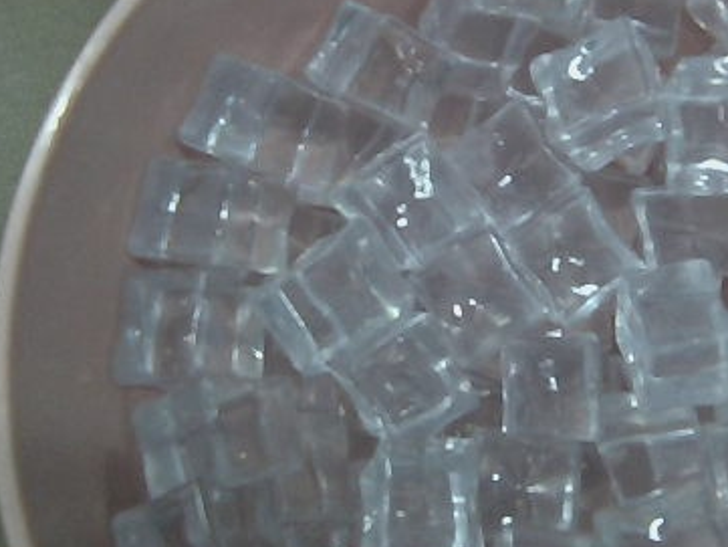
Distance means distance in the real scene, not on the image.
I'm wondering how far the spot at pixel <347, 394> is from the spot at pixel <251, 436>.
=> 2.1 centimetres
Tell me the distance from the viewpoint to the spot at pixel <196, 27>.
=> 17.6 centimetres
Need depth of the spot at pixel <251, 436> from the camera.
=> 18.4 centimetres
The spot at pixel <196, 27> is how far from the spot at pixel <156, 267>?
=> 4.5 centimetres
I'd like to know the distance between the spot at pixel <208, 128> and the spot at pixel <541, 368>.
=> 8.3 centimetres
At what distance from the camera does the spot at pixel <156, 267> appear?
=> 18.2 centimetres
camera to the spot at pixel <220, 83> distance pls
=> 18.4 centimetres
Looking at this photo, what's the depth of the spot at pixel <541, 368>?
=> 19.3 centimetres
